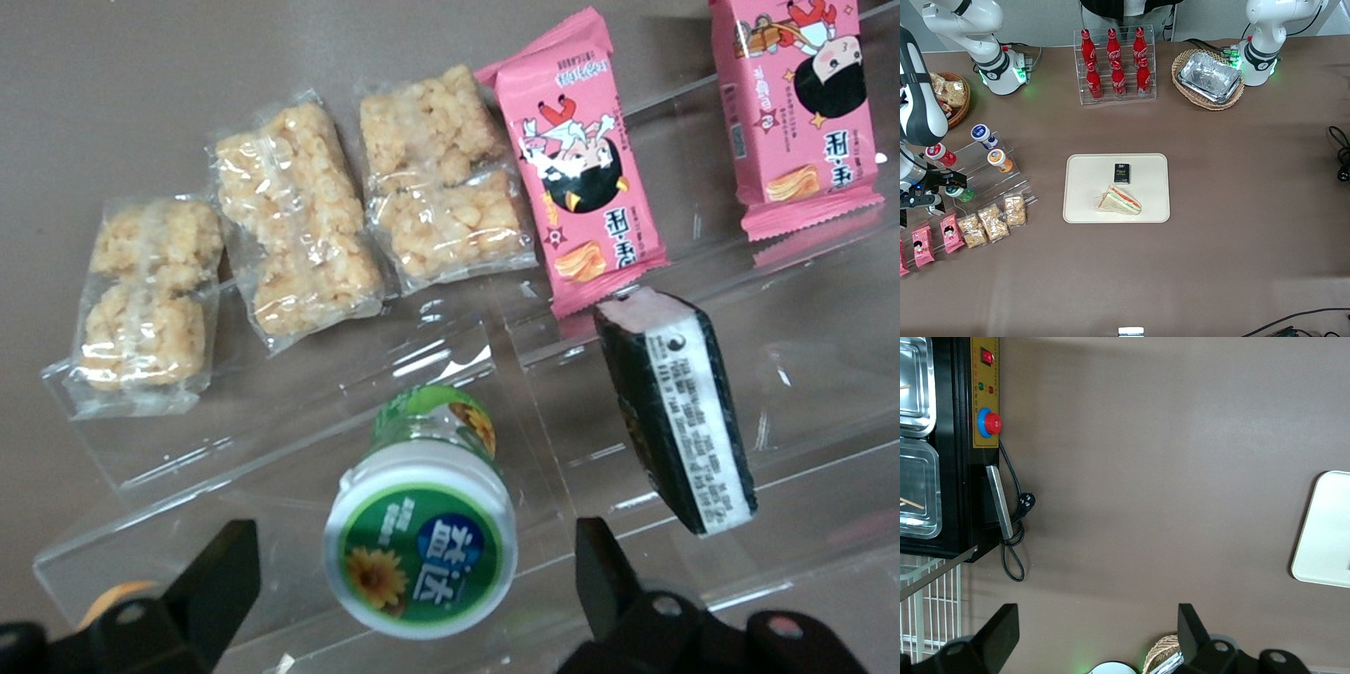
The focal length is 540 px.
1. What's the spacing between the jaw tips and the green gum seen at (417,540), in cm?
0.7 cm away.
